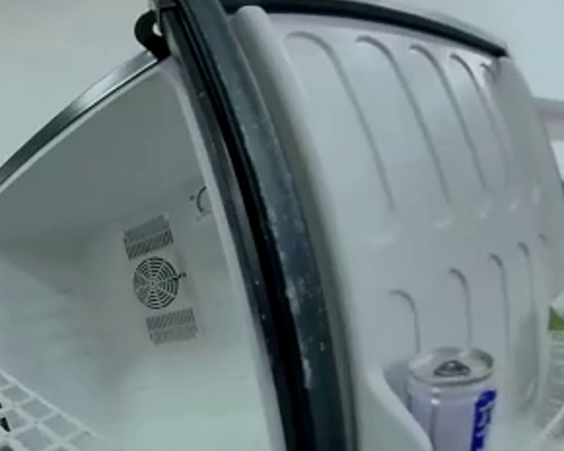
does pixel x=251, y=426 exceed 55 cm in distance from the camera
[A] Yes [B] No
B

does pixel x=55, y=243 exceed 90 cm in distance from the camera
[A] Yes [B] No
B

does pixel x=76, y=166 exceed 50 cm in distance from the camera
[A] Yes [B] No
B

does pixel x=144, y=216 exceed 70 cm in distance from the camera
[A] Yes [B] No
B

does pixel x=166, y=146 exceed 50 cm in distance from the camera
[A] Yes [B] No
B

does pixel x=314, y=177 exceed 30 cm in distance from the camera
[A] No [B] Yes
A

